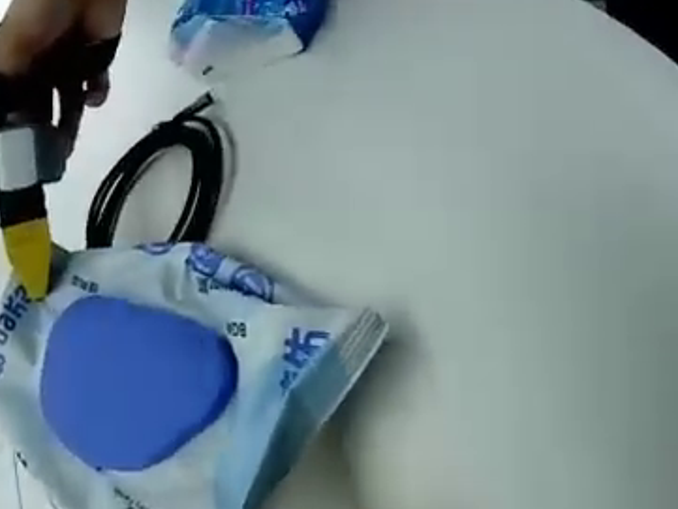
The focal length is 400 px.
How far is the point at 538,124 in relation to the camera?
146mm

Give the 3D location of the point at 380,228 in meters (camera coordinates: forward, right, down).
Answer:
(0.160, 0.017, -0.011)

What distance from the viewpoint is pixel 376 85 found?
0.628 feet

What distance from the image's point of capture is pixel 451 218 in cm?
14.8

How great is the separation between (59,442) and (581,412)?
226mm

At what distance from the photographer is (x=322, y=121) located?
0.20m

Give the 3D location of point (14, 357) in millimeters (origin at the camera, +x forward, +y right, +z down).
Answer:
(160, -176, 47)

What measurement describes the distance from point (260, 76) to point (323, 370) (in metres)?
0.21

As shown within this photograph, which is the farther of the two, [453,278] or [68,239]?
[68,239]

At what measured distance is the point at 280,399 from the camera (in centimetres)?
10.8

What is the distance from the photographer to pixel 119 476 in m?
0.14

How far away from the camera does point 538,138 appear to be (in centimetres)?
14.4

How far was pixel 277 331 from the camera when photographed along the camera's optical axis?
133 mm

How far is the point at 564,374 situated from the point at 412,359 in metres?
0.05

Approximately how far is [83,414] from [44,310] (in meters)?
0.07

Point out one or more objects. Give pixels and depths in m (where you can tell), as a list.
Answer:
- white table (545, 293): 0.123 m
- coiled black cable (154, 181)

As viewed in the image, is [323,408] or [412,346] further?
[412,346]

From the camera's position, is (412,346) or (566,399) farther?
(412,346)
